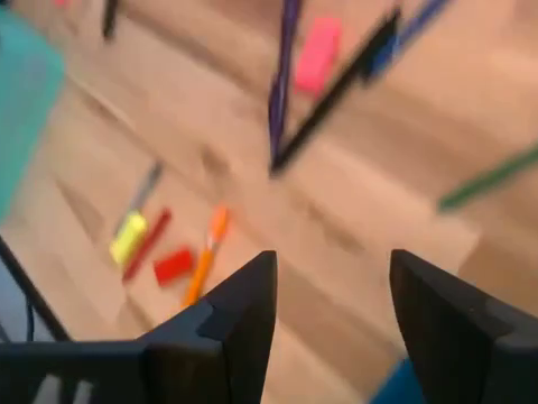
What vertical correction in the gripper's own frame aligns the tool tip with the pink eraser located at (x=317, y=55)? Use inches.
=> The gripper's vertical error to the pink eraser located at (x=317, y=55), expressed in its own frame, is 2.5 inches up.
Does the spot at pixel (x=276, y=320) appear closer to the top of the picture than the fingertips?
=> No.
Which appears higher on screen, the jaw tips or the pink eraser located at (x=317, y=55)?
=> In the shot, the pink eraser located at (x=317, y=55) appears higher than the jaw tips.
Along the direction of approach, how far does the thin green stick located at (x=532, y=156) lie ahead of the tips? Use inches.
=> Along the tool axis, the thin green stick located at (x=532, y=156) sits beyond the tool tip by 4.1 inches.
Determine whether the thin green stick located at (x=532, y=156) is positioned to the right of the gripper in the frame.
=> Yes.
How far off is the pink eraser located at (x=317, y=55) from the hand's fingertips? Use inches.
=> The gap from the gripper tips to the pink eraser located at (x=317, y=55) is around 7.9 inches.
